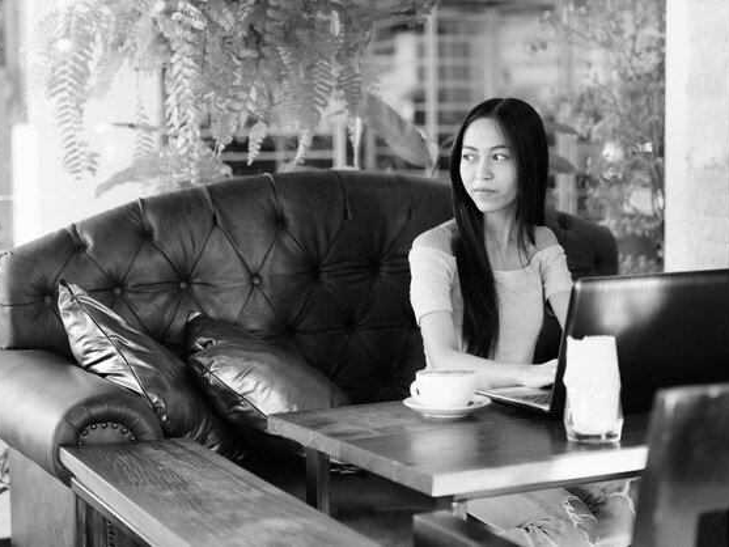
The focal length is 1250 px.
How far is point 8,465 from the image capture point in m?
2.96

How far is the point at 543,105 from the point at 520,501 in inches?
105

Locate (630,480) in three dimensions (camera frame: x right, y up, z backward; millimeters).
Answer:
(449, -351, -2106)

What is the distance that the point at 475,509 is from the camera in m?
2.00

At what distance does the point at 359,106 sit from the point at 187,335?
0.89 meters

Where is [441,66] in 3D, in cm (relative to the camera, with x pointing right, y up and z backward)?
(35, 94, -566)

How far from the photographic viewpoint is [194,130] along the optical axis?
9.71 ft

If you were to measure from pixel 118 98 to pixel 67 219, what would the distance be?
1.11 ft

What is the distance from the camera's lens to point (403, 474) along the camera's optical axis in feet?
4.98

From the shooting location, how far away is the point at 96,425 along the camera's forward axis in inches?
83.4

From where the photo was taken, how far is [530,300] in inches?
97.6

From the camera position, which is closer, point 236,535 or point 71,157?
point 236,535

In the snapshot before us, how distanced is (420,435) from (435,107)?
4042 millimetres

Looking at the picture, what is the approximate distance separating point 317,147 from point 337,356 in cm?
105

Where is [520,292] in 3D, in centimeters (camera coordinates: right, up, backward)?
(31, -4, -247)

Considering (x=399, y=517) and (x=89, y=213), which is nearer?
(x=399, y=517)

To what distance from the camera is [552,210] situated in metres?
3.25

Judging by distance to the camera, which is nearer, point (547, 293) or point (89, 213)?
point (547, 293)

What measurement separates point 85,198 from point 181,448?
1199 mm

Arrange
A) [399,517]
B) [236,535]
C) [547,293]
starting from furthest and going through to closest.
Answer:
[547,293]
[399,517]
[236,535]

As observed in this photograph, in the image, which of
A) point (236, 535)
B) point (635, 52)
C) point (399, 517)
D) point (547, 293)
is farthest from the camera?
point (635, 52)

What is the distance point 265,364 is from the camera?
95.8 inches

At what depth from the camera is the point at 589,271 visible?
3.12 metres
